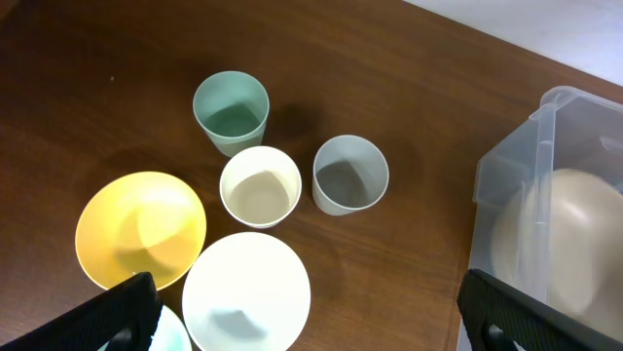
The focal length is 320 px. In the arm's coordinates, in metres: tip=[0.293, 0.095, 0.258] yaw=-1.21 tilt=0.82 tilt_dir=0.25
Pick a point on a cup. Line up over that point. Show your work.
Cup: pixel (230, 100)
Going straight down, the gripper lands at: (281, 291)
Gap right in the image ~ -0.070 m
Gap up in the image ~ 0.207 m
Image right, in the arm's axes = (cos(yaw), sin(yaw)) = (cos(-1.21), sin(-1.21)) = (0.353, -0.936)
Image up, in the arm's axes = (-sin(yaw), cos(yaw)) = (0.936, 0.353)
Move = gap right * image right + gap up * image up = -0.070 * (0.353, -0.936) + 0.207 * (0.936, 0.353) = (0.169, 0.139) m
Goal = tip + move = (0.293, 0.095) + (0.169, 0.139) = (0.462, 0.234) m
Distance to move = sqrt(0.169**2 + 0.139**2) = 0.219 m
Already lined up (within 0.02 m)? 0.219 >= 0.02, so no
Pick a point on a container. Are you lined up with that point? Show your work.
Container: pixel (569, 136)
Going straight down, the gripper lands at: (281, 291)
Gap right in the image ~ 0.313 m
Gap up in the image ~ 0.166 m
Image right, in the arm's axes = (cos(yaw), sin(yaw)) = (cos(-1.21), sin(-1.21)) = (0.353, -0.936)
Image up, in the arm's axes = (-sin(yaw), cos(yaw)) = (0.936, 0.353)
Move = gap right * image right + gap up * image up = 0.313 * (0.353, -0.936) + 0.166 * (0.936, 0.353) = (0.266, -0.234) m
Goal = tip + move = (0.293, 0.095) + (0.266, -0.234) = (0.559, -0.139) m
Distance to move = sqrt(0.266**2 + (-0.234)**2) = 0.354 m
Lined up (within 0.02 m)? 0.354 >= 0.02, so no
